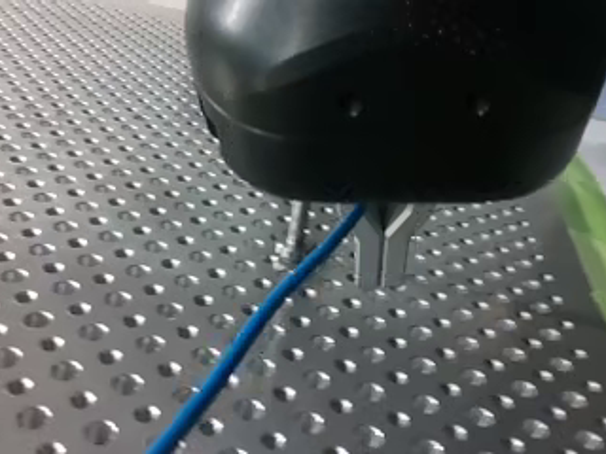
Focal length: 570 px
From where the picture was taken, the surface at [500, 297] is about 27.4 cm away.
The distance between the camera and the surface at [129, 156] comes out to 33.6 cm.
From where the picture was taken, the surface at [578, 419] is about 20.8 cm away.
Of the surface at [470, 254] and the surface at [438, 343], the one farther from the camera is the surface at [470, 254].
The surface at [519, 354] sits 23.8 cm from the camera.
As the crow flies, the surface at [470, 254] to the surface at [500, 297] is 3.6 cm.
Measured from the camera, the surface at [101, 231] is 26.4 cm away.
